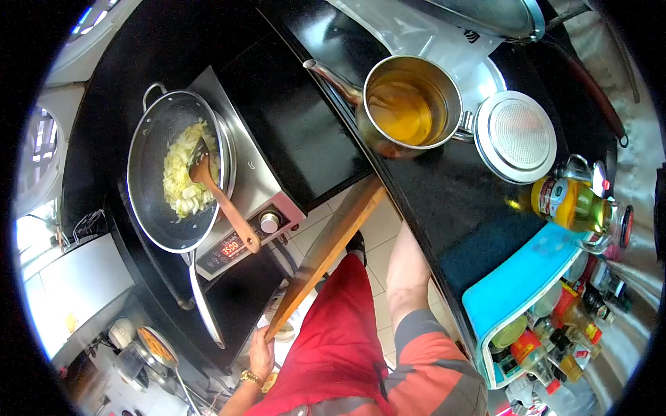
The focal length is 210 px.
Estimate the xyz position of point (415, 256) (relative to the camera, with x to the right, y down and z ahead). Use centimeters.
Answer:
(13.4, 7.9, 38.9)

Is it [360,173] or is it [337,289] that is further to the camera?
[337,289]

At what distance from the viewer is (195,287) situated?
0.317 meters

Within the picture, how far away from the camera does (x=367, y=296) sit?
73.4 centimetres

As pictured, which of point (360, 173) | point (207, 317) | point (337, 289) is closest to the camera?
point (207, 317)

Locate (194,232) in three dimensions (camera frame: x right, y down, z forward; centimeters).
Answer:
(-32.6, 3.8, 37.9)

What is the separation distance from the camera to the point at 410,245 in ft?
1.291

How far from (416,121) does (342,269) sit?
729 millimetres

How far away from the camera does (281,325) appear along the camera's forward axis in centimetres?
46.6

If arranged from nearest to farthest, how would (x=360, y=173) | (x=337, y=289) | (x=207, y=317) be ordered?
(x=207, y=317), (x=360, y=173), (x=337, y=289)

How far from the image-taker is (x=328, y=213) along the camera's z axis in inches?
48.09

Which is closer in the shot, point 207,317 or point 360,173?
point 207,317

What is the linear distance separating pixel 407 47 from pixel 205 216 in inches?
19.88

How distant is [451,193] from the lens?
326 mm

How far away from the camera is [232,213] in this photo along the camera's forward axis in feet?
0.946

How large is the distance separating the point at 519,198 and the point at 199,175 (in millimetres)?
616

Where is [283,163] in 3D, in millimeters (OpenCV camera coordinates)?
(-163, -139, 540)

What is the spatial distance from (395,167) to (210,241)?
429 mm

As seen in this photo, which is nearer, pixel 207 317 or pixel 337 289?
pixel 207 317

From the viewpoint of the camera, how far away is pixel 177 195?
1.212 ft

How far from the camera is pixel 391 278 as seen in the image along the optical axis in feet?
1.337

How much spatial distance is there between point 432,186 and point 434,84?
16.6 cm

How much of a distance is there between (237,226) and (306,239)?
0.996 meters
